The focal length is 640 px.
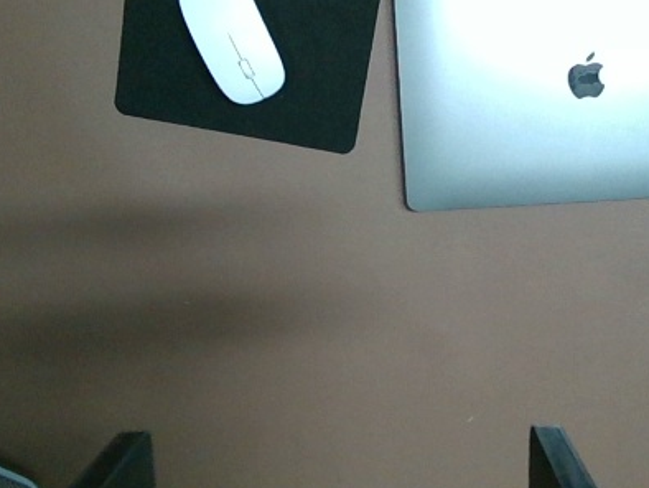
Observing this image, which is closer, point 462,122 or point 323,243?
point 462,122

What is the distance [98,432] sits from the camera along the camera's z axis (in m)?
0.631

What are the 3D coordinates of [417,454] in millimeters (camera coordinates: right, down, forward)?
(88, 196, 603)

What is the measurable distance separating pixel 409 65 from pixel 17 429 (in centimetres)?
49.6

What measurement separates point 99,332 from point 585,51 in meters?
0.490

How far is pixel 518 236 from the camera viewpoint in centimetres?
54.2

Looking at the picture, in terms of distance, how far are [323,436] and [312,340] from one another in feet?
0.311

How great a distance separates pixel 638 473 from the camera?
23.05 inches

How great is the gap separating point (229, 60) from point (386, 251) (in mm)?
206

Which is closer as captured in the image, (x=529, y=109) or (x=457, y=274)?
(x=529, y=109)

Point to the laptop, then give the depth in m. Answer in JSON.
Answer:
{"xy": [585, 71], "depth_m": 0.498}

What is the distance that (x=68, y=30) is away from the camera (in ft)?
1.772

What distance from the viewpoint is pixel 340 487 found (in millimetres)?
620

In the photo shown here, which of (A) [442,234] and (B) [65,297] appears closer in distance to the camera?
(A) [442,234]

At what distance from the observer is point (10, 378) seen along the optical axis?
2.057ft

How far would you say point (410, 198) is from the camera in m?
0.541

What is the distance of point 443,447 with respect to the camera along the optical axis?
0.599 meters

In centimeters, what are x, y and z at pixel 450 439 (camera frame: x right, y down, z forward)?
(11.8, 18.1, 59.6)
